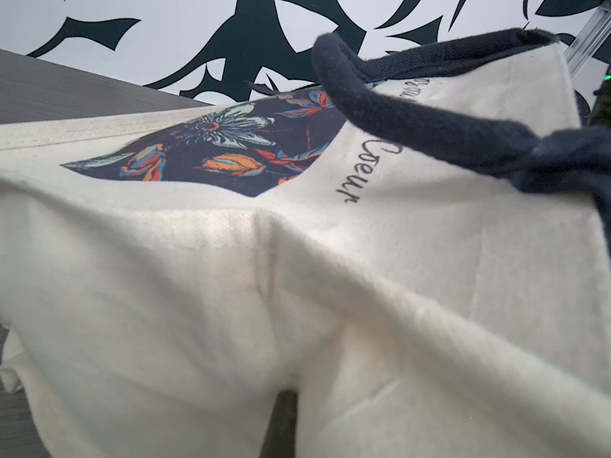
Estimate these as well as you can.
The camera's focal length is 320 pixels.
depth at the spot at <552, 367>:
4.9 cm
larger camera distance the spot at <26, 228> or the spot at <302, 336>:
the spot at <26, 228>
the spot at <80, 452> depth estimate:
15.8 cm
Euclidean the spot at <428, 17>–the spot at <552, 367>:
69.1 cm
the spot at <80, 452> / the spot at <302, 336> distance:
15.9 cm
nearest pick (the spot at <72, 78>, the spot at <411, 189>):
the spot at <411, 189>
